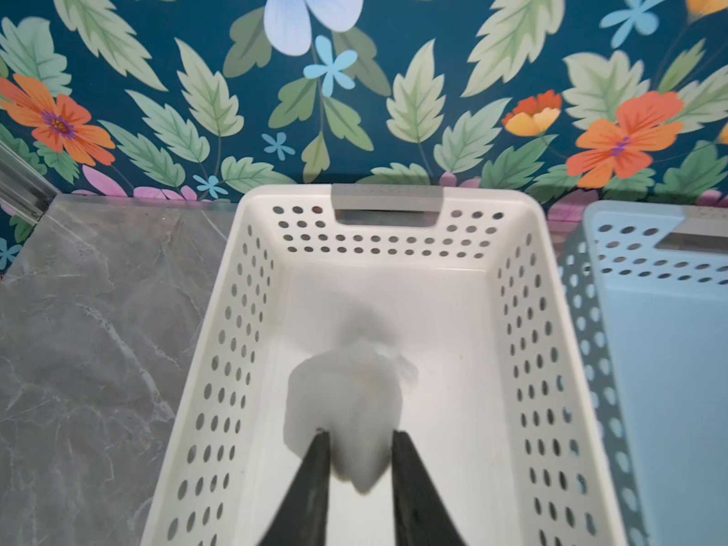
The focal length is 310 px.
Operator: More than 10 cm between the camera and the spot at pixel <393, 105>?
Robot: yes
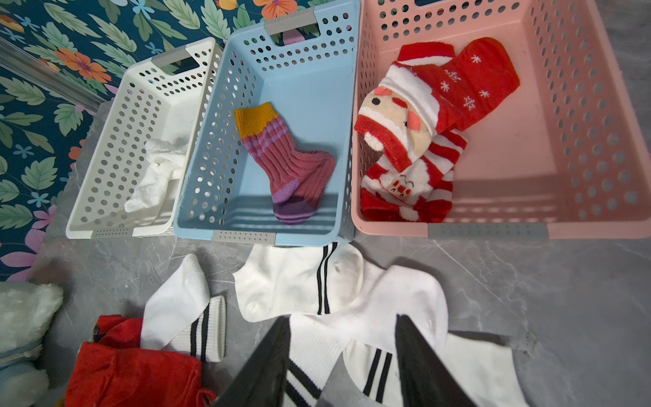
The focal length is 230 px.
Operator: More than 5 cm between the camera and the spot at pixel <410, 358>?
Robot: yes
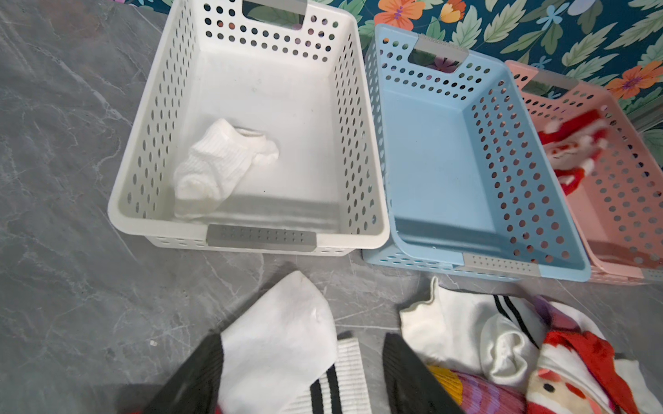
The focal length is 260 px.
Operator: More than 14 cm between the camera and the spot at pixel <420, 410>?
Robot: no
